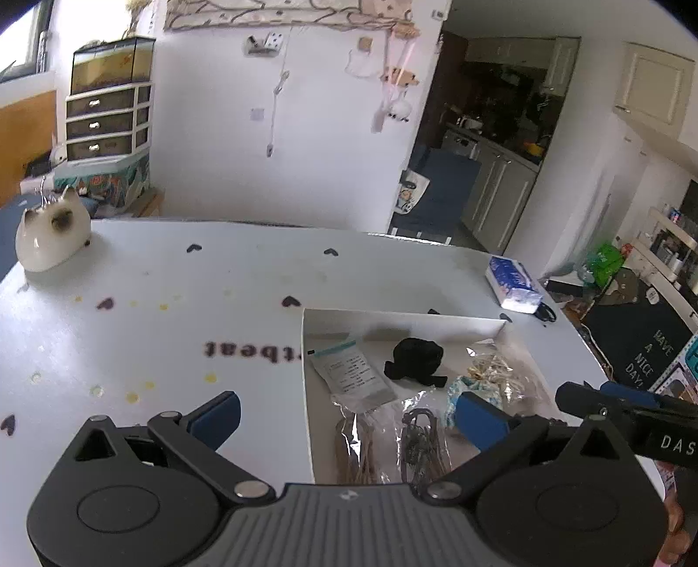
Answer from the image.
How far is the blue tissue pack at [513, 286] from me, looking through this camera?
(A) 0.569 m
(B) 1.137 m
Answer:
A
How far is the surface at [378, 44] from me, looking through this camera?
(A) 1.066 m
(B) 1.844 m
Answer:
A
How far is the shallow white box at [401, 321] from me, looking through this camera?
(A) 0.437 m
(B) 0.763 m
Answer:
A
